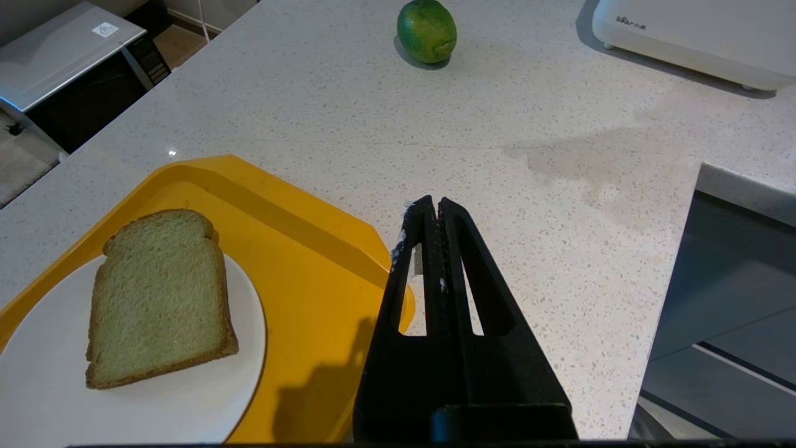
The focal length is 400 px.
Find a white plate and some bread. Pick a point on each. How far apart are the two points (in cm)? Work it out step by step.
White plate: at (183, 406), depth ≈ 30.5 cm
Bread: at (161, 331), depth ≈ 31.3 cm
Gap in the image plane ≈ 6.0 cm
Depth gap = 31.3 − 30.5 = 0.8 cm
Straight-line distance = √(gap in the image plane² + depth gap²) = √(6.0² + 0.8²) = 6.1 cm
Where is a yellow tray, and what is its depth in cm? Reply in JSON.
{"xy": [311, 254], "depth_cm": 37.5}
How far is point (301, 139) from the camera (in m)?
0.447
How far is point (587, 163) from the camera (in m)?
0.425
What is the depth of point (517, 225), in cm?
38.9
